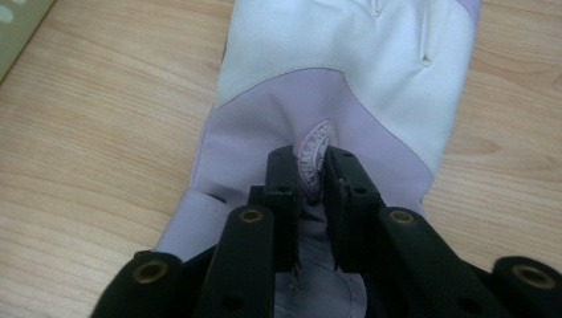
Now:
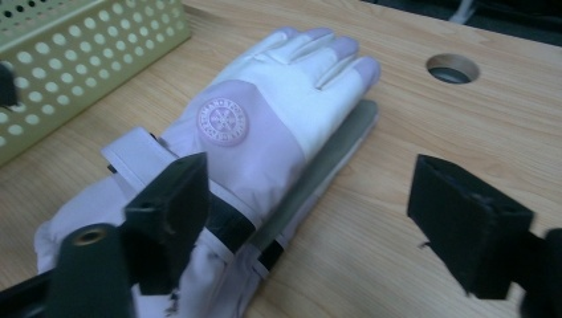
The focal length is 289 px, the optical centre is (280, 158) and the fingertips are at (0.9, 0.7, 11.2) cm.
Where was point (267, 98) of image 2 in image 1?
[359, 96]
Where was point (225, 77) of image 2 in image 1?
[287, 59]
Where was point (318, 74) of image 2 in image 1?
[416, 28]
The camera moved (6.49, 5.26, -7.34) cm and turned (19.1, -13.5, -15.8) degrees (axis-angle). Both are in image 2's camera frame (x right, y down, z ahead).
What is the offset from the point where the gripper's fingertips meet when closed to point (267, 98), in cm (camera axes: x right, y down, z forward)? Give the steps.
Match in image 1: (359, 96)
Lens distortion: small
Without the rotation = (359, 96) rotated by (-19.1, 13.5, 15.8) degrees = (440, 228)
Parallax in x = 440 - 267 = 173 px
Pixels from centre = 440 - 280 = 160 px
Depth = (focal length * move right - pixels from centre * move ahead) / parallax = (289 * 6.49 - 160 * (-7.34)) / 173 = (1875.61 - (-1174.4)) / 173 = 3050.01 / 173 = 17.6 cm
Right of the camera = (x - centre x) * depth / focal length = (267 - 280) * 17.6 / 289 = -0.8 cm
Down from the camera = (y - centre y) * depth / focal length = (98 - 158) * 17.6 / 289 = -3.7 cm
Offset = (right, down, depth) - fingertips = (-0.8, -3.7, 17.6) - (0.9, 0.7, 11.2) = (-1.7, -4.4, 6.4) cm
Would the fingertips close on that exact spot? no
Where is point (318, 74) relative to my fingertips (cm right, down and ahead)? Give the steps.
Match in image 1: (416, 28)
Lens distortion: small
Without the rotation = (416, 28) rotated by (-19.1, 13.5, 15.8) degrees = (518, 174)
Parallax in x = 518 - 318 = 200 px
Pixels from centre = 518 - 280 = 238 px
Depth = (focal length * move right - pixels from centre * move ahead) / parallax = (289 * 6.49 - 238 * (-7.34)) / 200 = (1875.61 - (-1746.92)) / 200 = 3622.53 / 200 = 18.1 cm
Right of the camera = (x - centre x) * depth / focal length = (318 - 280) * 18.1 / 289 = 2.4 cm
Down from the camera = (y - centre y) * depth / focal length = (74 - 158) * 18.1 / 289 = -5.3 cm
Offset = (right, down, depth) - fingertips = (2.4, -5.3, 18.1) - (0.9, 0.7, 11.2) = (1.5, -6.0, 6.9) cm
Would the fingertips close on that exact spot? no
